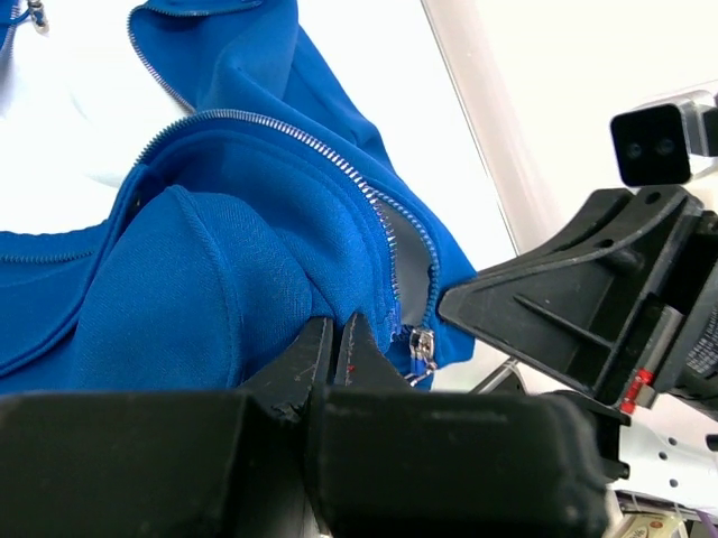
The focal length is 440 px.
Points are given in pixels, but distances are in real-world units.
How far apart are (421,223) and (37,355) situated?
219 millimetres

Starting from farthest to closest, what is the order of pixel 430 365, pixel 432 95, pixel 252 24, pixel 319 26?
1. pixel 432 95
2. pixel 319 26
3. pixel 252 24
4. pixel 430 365

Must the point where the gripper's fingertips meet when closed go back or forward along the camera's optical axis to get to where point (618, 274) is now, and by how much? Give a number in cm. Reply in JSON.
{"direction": "forward", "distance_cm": 5.1}

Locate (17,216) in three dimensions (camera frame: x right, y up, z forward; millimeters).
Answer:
(-217, 36, 277)

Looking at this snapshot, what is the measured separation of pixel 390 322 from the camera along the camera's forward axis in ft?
0.534

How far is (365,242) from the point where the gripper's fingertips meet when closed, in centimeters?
2.8

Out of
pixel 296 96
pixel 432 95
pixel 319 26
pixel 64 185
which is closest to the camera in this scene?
pixel 64 185

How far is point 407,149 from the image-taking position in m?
0.553

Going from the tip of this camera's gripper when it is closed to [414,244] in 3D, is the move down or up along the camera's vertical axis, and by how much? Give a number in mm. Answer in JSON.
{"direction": "up", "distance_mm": 28}

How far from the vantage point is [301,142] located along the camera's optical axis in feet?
0.503

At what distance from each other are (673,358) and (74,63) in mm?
415

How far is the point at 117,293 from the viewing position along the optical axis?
0.143 meters

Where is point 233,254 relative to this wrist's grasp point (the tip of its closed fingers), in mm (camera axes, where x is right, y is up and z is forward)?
(-33, 22, -11)

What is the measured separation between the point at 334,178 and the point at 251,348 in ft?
0.207

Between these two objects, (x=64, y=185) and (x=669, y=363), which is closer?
(x=669, y=363)

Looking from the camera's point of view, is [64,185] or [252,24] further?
[252,24]

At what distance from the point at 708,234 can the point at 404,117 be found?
1.404 ft

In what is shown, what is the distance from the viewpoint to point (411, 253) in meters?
0.173

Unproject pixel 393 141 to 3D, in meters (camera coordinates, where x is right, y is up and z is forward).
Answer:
(0.042, 0.160, 0.537)

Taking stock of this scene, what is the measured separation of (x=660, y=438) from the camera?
39.3 centimetres

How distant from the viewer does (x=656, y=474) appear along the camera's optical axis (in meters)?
0.380

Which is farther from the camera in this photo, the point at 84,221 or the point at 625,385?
the point at 84,221

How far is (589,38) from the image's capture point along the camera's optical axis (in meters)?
0.589

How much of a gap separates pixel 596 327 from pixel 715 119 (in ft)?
0.396

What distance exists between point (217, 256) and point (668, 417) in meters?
0.713

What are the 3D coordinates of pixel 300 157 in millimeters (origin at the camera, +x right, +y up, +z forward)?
(-21, 41, 154)

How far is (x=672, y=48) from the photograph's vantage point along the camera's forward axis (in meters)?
0.530
